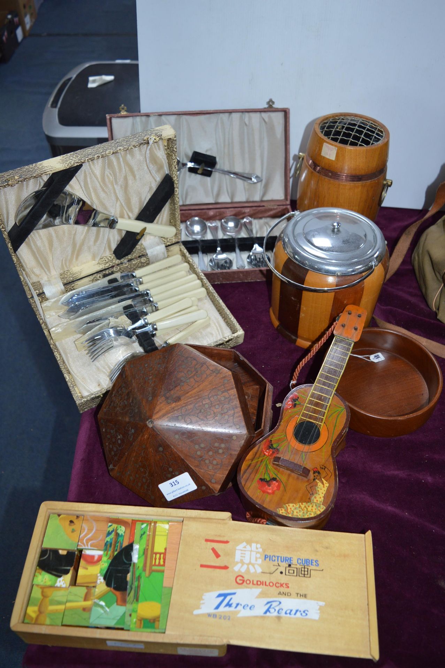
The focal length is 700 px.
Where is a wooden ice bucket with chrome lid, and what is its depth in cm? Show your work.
Position in the image: (324, 270)
Endpoints: (283, 335), (359, 214)
Span in the image = √((359 - 283)² + (335 - 214)²) = 143 px
Actual span ≈ 16.7 cm
Depth = focal length × actual span / span in the image = 700 × 16.7 / 143 = 81.7 cm
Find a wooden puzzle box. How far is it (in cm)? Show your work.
Position in the image: (193, 584)
Endpoints: (24, 574), (375, 595)
Span in the image = √((375 - 24)² + (595 - 574)²) = 352 px
Actual span ≈ 33.7 cm
Depth = focal length × actual span / span in the image = 700 × 33.7 / 352 = 67.0 cm
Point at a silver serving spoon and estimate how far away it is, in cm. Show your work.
Position in the image: (92, 217)
Endpoints: (19, 204), (175, 231)
Span in the image = √((175 - 19)² + (231 - 204)²) = 158 px
Actual span ≈ 20.3 cm
Depth = focal length × actual span / span in the image = 700 × 20.3 / 158 = 89.9 cm
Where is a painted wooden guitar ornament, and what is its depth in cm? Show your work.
Position in the image: (304, 443)
Endpoints: (271, 522), (358, 307)
Span in the image = √((358 - 271)² + (522 - 307)²) = 232 px
Actual span ≈ 24.2 cm
Depth = focal length × actual span / span in the image = 700 × 24.2 / 232 = 73.0 cm
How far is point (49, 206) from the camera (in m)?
0.872
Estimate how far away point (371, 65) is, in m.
1.024
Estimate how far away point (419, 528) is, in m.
0.773
